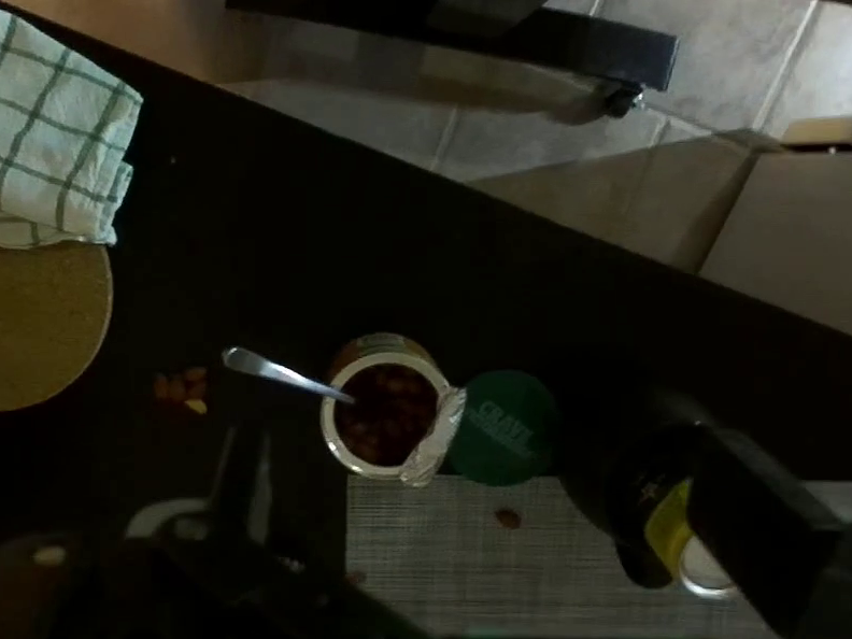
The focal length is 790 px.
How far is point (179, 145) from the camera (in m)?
0.52
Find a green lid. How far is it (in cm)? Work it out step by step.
Pixel: (500, 426)
Edge pixels: (493, 486), (523, 372)
Size in the image = sqrt((523 - 493)**2 + (486 - 372)**2) = 118 px
Real size ~ 8.6 cm
Distance from the camera = focal length * real size / size in the image = 790 * 8.6 / 118 = 57.6 cm
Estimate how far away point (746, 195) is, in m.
1.24
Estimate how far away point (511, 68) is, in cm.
118.9
